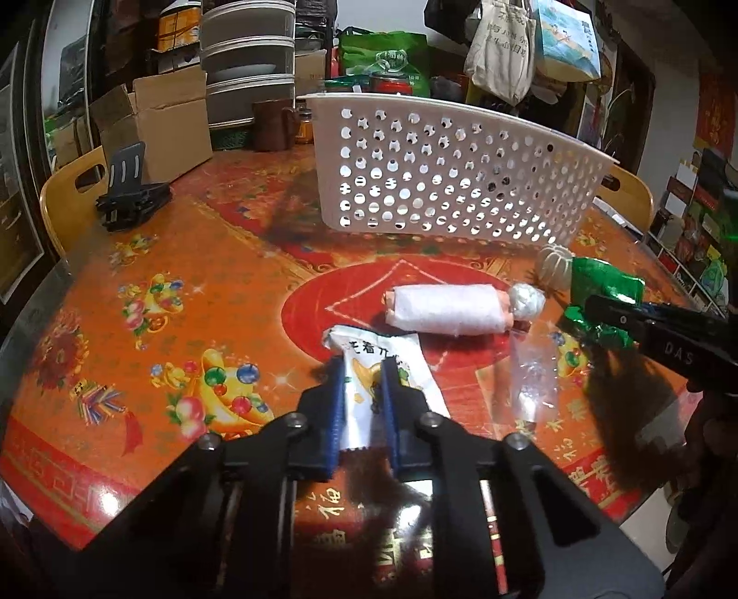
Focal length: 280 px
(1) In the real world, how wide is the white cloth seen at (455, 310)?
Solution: Roughly 29 mm.
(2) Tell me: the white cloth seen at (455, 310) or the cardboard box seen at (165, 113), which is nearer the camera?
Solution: The white cloth.
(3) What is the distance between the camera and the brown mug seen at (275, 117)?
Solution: Roughly 464 mm.
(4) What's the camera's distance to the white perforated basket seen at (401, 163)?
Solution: Roughly 190 mm.
